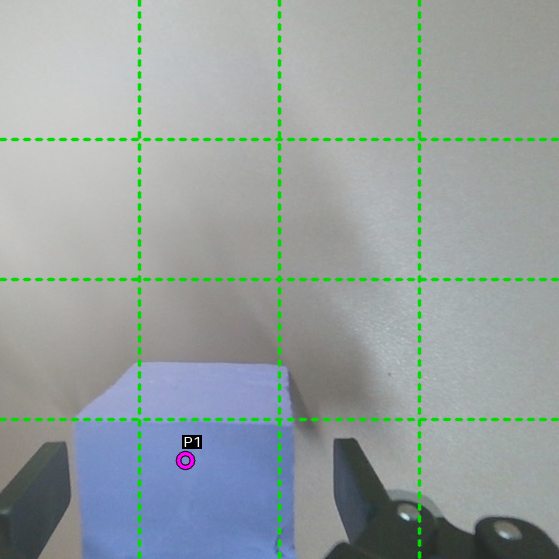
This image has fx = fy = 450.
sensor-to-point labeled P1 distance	4.7 inches
